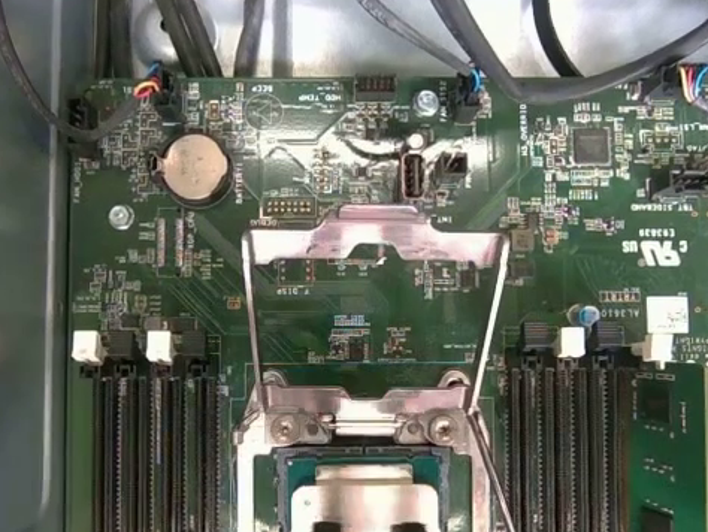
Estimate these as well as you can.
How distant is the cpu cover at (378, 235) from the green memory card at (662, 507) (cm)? Approx. 10.8 cm.
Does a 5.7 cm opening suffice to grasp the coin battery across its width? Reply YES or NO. YES.
